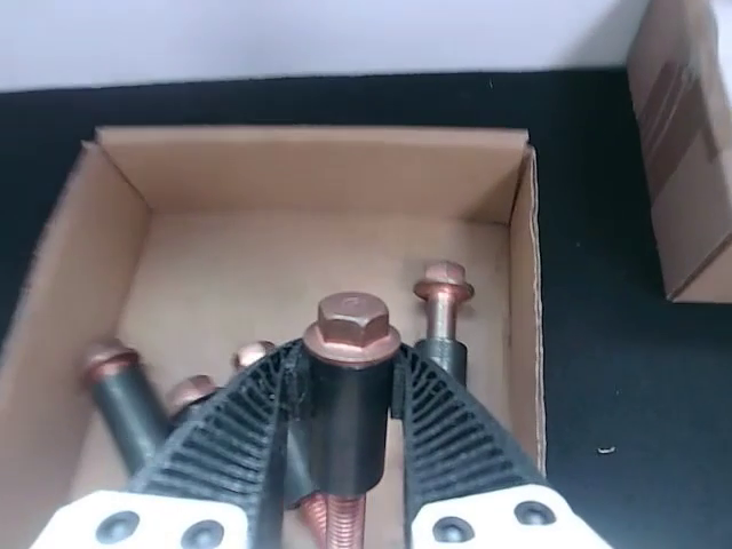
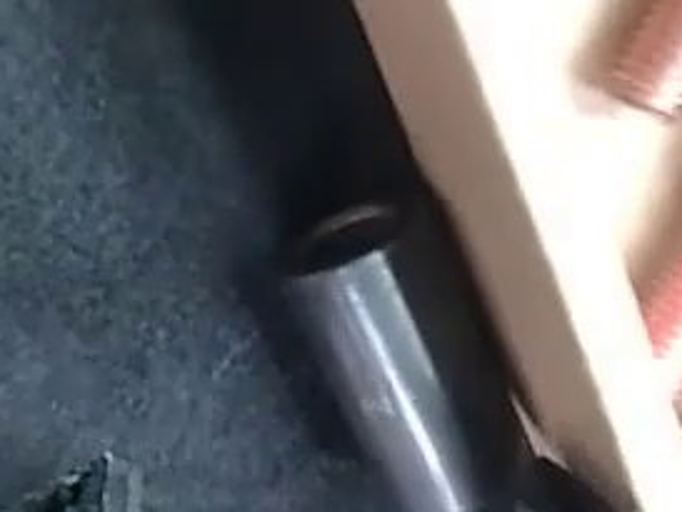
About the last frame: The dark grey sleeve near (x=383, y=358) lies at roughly 5.2 in from the camera.
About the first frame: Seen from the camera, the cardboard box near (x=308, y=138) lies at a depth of 7.7 in.
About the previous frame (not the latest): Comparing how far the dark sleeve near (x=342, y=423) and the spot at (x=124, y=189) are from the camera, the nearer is the dark sleeve near (x=342, y=423).
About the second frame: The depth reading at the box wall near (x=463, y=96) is 4.2 in.
